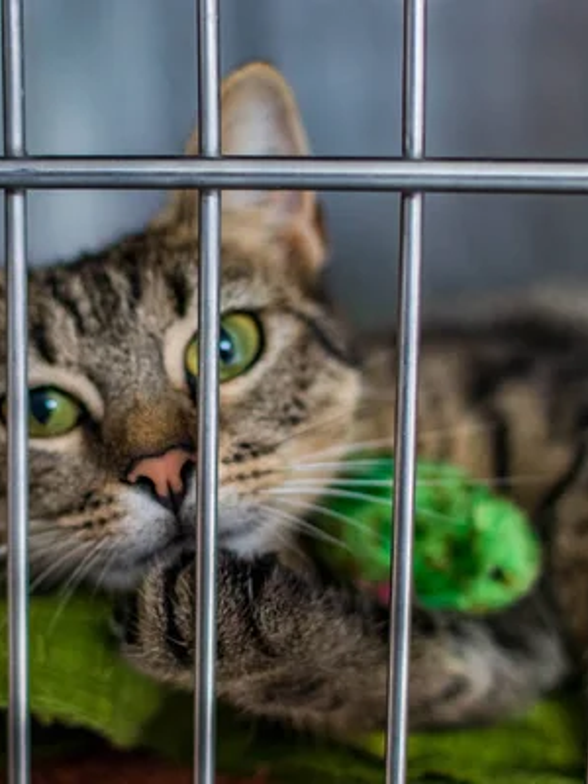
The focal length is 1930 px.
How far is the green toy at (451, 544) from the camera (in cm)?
30.9
